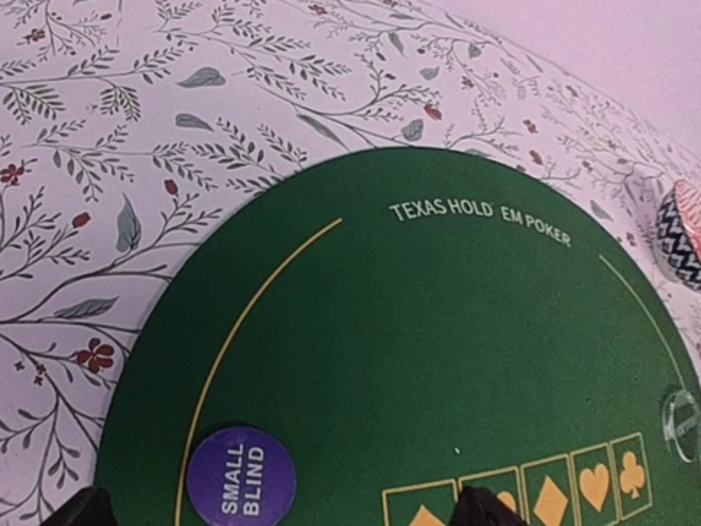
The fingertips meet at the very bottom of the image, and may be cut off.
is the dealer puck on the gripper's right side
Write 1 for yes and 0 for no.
0
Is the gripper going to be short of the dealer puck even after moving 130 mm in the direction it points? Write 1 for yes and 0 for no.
0
